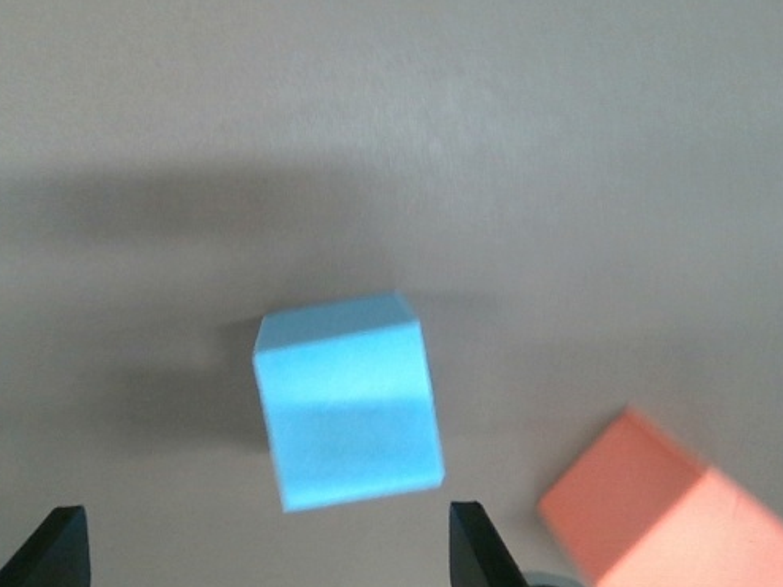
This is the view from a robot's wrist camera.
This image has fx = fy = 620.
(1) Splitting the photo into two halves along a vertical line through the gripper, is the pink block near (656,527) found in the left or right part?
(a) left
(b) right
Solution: (b) right
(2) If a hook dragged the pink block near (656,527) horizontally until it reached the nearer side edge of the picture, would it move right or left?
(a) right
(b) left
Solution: (a) right
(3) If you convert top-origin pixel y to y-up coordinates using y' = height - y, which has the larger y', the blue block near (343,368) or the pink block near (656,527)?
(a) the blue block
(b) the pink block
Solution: (a) the blue block
